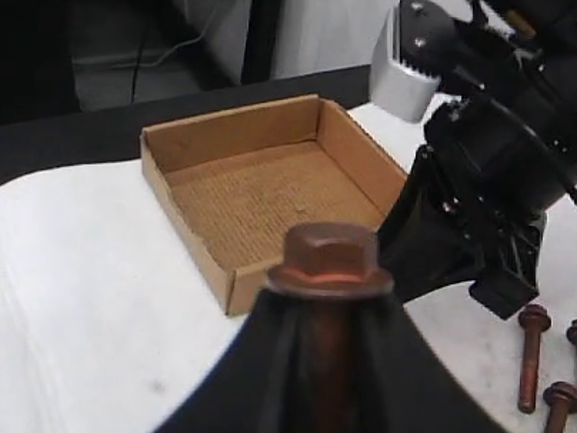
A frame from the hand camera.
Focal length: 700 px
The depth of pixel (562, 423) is 15.8 inches.
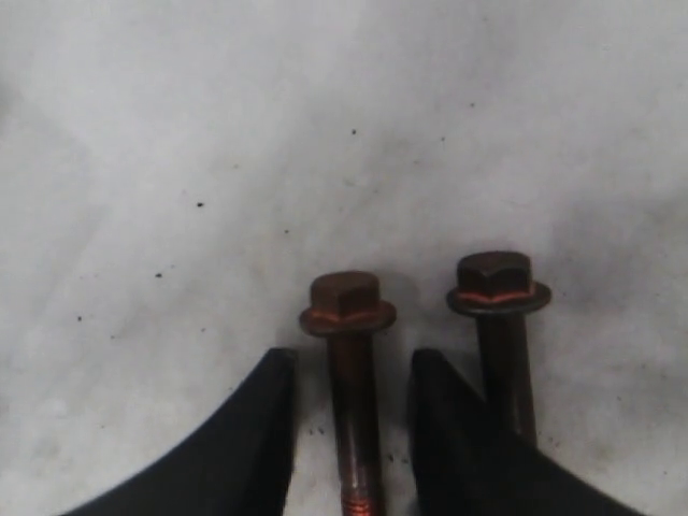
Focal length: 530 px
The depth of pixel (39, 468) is 5.1 inches.
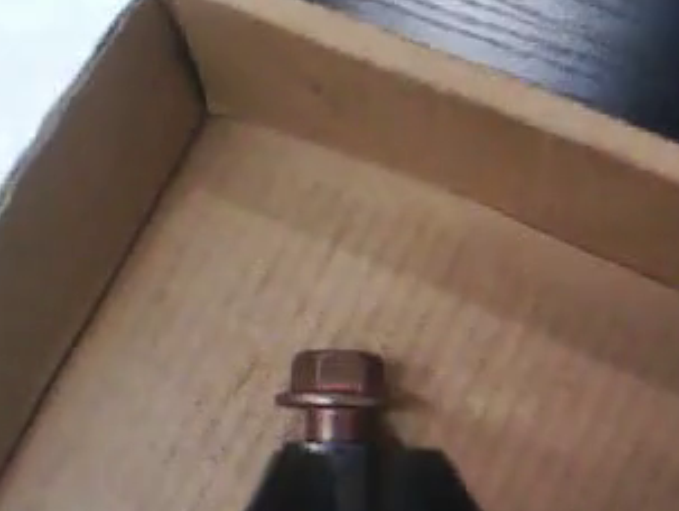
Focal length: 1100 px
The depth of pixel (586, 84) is 8.7 inches.
